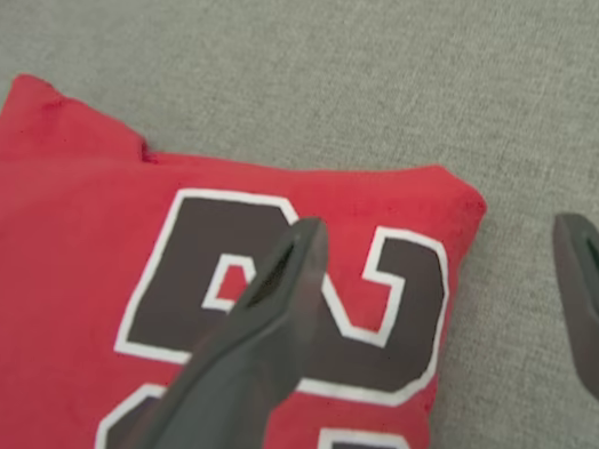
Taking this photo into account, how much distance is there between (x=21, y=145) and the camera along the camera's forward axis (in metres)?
0.221

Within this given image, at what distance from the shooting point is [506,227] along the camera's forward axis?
0.160 meters

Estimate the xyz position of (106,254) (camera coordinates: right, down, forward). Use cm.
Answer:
(-4.9, 0.7, 16.1)

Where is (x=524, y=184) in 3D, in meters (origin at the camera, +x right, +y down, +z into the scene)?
(0.069, -0.012, 0.164)

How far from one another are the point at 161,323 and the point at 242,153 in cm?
8.6

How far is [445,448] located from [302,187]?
0.077 m

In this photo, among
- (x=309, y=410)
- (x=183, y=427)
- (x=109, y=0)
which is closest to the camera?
(x=183, y=427)

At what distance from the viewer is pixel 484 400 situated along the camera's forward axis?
0.144 metres

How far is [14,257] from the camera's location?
0.173 m

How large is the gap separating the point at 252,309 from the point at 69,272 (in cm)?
9.0

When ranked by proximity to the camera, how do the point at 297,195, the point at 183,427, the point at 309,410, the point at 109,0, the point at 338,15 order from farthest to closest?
the point at 109,0, the point at 338,15, the point at 297,195, the point at 309,410, the point at 183,427

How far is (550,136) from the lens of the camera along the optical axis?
0.548 feet

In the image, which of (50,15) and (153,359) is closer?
(153,359)

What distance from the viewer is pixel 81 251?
165 mm

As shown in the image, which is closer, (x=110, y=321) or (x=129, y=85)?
(x=110, y=321)

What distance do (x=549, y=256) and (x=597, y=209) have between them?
0.020 metres

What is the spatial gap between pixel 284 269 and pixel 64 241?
0.303 ft

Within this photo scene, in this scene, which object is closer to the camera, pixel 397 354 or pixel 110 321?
pixel 397 354

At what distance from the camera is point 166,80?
0.828 ft

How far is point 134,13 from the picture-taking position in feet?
0.944

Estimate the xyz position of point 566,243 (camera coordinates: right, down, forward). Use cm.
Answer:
(4.8, 0.4, 9.5)

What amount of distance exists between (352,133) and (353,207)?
2.37 inches

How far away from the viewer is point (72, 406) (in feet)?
0.489
